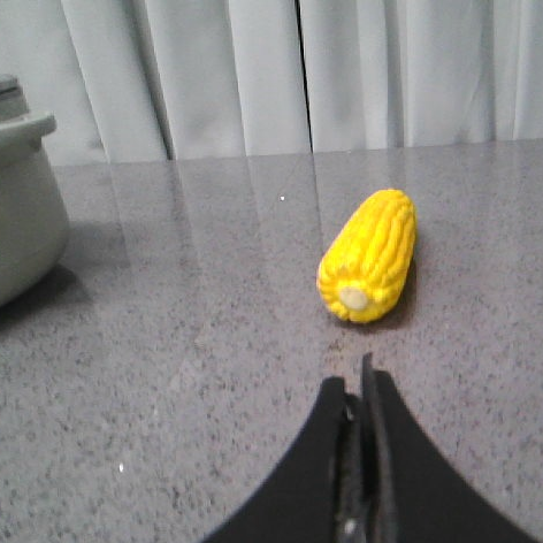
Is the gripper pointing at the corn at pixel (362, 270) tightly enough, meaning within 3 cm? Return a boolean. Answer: false
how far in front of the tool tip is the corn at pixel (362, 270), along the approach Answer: ~19.7 cm
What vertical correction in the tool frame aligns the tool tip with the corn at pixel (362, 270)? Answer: 4.4 cm down
